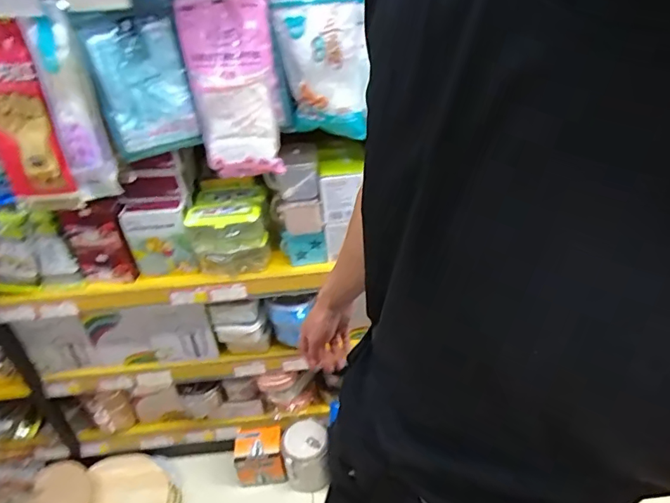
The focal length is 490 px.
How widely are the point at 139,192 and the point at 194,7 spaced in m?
0.395

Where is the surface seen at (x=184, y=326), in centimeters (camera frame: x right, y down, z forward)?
(-39.2, 19.5, 128.3)

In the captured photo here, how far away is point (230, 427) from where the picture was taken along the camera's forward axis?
4.794ft

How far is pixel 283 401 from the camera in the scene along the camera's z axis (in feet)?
4.675

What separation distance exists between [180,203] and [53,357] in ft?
1.812

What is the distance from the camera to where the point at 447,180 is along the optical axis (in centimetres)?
27.8

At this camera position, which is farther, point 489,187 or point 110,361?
point 110,361

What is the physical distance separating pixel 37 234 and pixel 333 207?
65.0 cm

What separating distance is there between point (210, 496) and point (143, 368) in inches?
17.10

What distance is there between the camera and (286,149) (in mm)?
1114

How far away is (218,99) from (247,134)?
8.4cm

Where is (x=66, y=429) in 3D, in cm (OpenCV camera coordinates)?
(-76.5, 50.9, 140.7)

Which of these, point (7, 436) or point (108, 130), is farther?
point (7, 436)

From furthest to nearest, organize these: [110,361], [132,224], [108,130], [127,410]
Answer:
[127,410], [110,361], [132,224], [108,130]

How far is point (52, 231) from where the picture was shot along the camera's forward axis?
110.9 centimetres

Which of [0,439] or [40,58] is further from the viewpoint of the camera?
[0,439]

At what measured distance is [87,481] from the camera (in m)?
1.379

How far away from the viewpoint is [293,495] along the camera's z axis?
1415 mm

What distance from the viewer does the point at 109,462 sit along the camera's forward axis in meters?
1.436

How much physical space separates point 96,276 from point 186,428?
1.797 ft

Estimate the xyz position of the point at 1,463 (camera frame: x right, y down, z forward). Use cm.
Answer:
(-91.5, 58.2, 135.4)

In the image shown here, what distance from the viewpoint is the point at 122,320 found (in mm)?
1230

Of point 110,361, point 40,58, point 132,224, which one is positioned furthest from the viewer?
point 110,361
